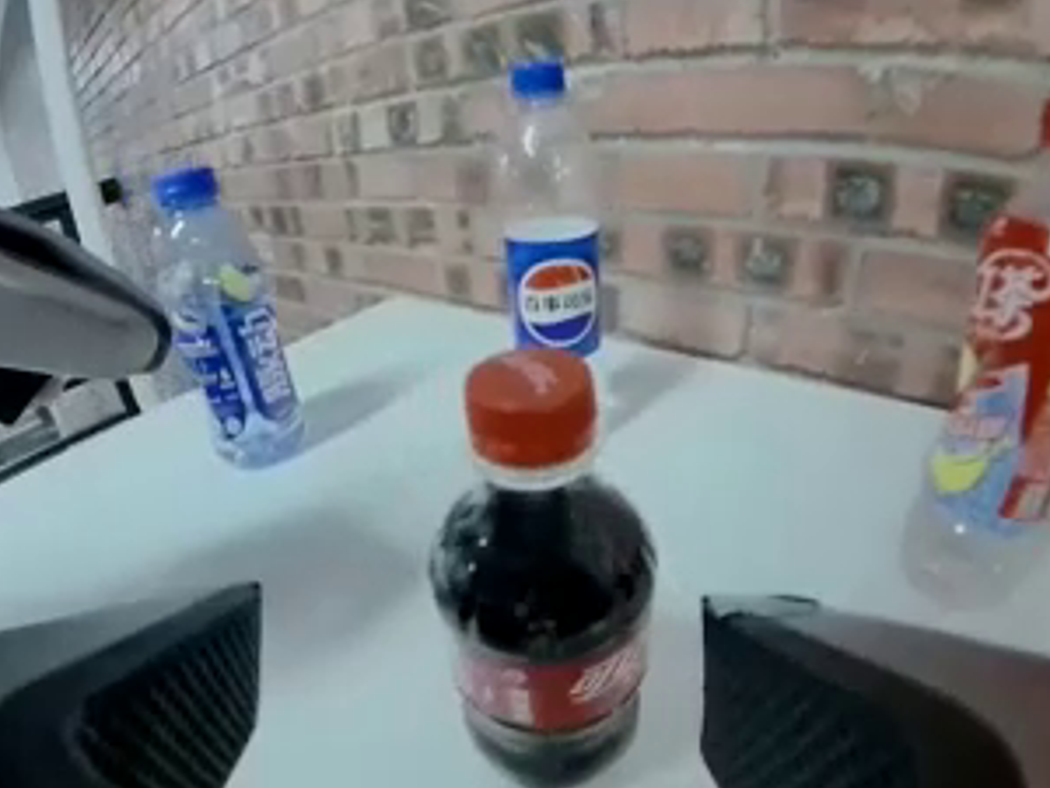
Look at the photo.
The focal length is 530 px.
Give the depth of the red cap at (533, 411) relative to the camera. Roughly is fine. 0.11 metres
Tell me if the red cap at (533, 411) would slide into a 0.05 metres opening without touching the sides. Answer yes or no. yes
